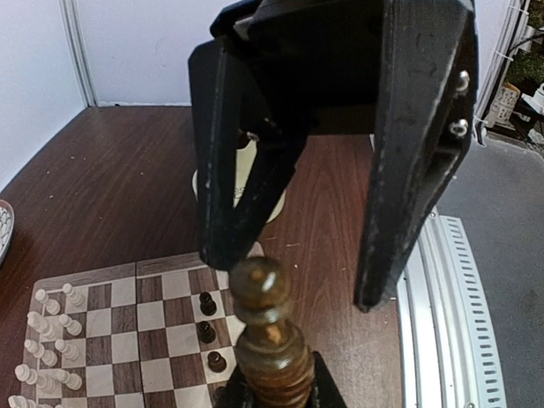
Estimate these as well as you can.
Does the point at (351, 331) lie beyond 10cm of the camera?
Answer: yep
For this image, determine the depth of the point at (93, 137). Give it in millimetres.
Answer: 546mm from the camera.
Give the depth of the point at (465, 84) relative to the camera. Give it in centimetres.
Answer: About 7.1cm from the camera.
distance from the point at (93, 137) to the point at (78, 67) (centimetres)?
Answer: Around 27.0cm, point to point.
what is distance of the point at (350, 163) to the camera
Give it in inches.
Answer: Around 19.2in.
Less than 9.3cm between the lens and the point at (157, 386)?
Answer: nope
